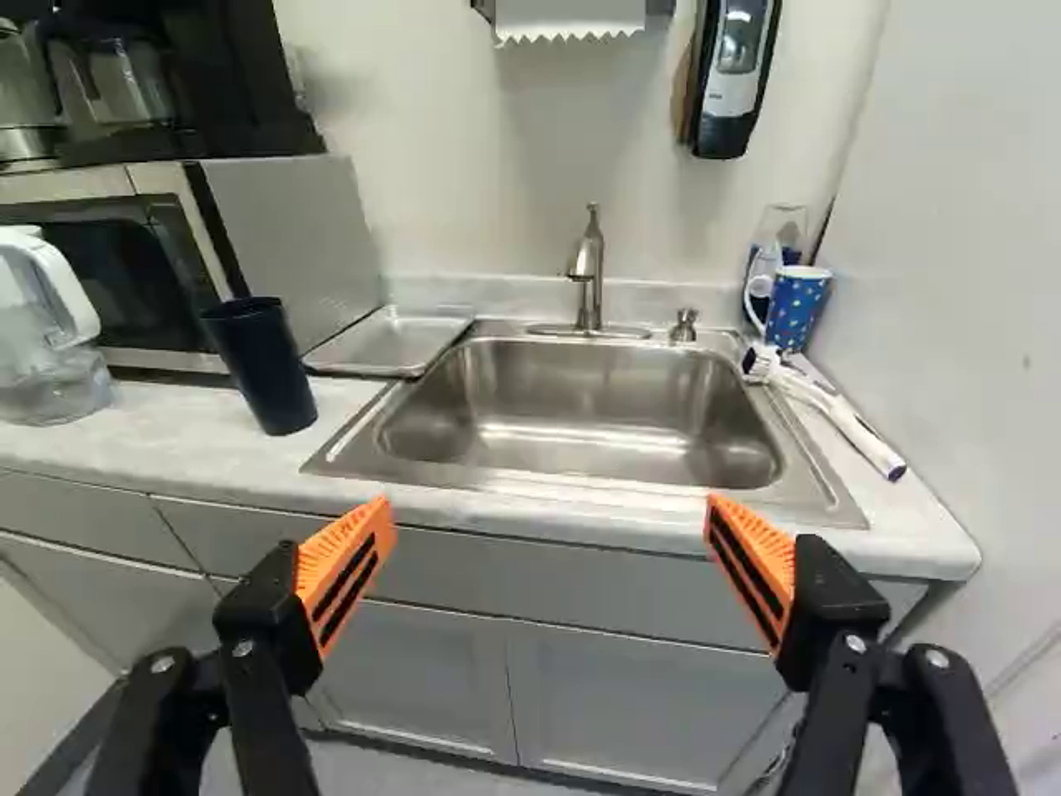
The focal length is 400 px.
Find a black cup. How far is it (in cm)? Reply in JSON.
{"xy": [249, 330], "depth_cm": 45.4}
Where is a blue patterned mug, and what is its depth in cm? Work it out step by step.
Location: (801, 286)
Edges: (788, 351), (805, 268)
Size in the image = √((805 - 788)² + (351 - 268)²) = 85 px
True size ≈ 14.4 cm
Depth = focal length · true size / size in the image = 400 · 14.4 / 85 = 67.8 cm
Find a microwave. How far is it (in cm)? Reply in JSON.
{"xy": [163, 239], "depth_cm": 51.7}
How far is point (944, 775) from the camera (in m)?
0.078
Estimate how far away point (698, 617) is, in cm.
47.0
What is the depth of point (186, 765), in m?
0.092
